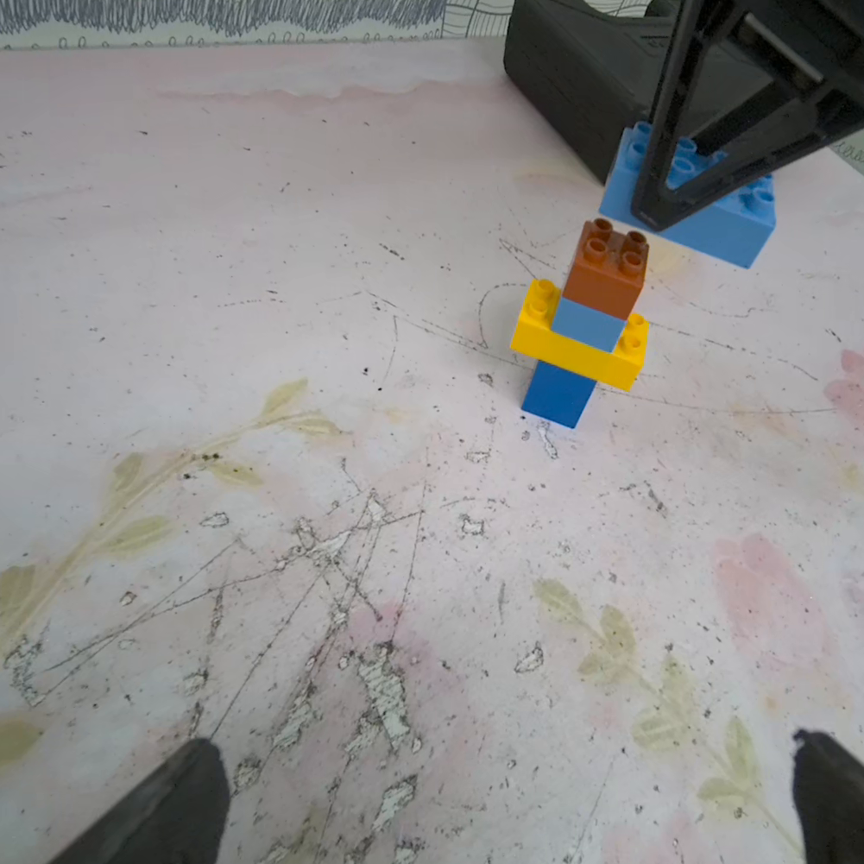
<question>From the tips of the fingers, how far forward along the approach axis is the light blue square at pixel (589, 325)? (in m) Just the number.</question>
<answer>0.200</answer>
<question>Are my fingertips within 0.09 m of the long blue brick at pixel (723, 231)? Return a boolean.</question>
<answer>False</answer>
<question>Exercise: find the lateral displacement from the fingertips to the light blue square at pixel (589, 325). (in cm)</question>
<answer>3.7 right</answer>
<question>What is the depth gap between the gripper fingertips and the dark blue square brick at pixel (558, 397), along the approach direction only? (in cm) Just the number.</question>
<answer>22.3</answer>
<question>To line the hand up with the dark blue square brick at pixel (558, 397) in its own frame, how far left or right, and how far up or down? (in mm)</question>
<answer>26 right, 32 down</answer>
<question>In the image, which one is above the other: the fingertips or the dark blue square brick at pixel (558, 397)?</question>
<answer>The dark blue square brick at pixel (558, 397)</answer>
